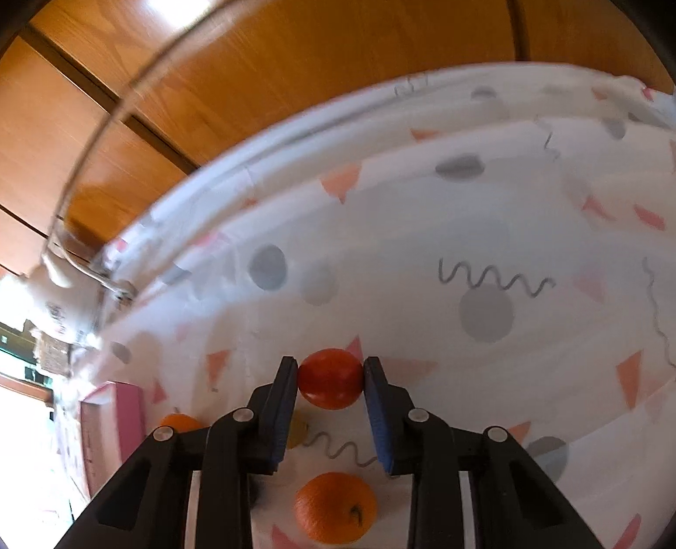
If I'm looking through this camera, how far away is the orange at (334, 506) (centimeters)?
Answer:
8cm
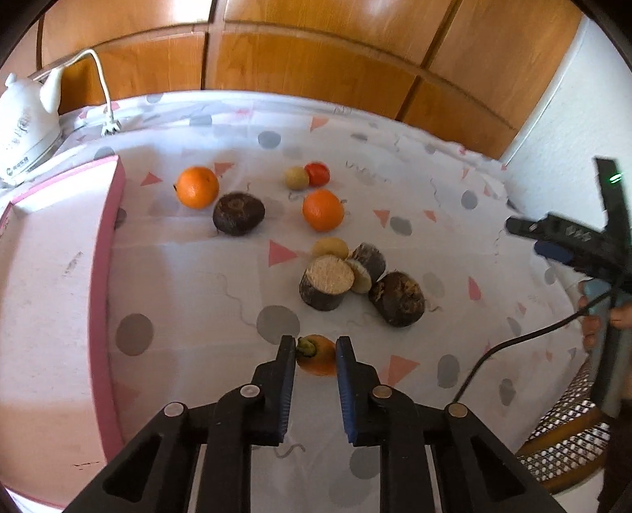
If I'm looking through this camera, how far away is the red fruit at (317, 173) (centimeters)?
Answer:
27cm
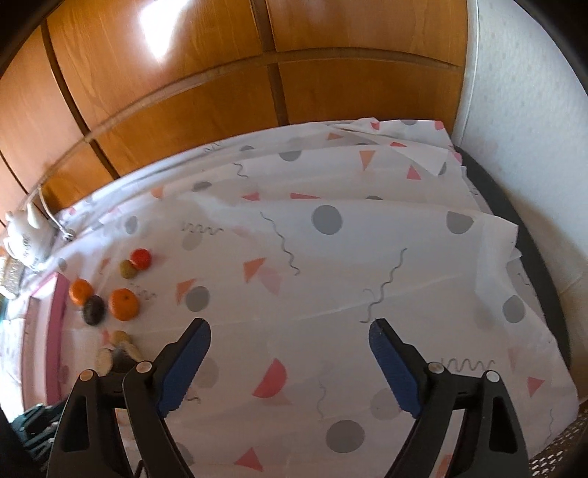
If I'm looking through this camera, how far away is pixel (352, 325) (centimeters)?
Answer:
19cm
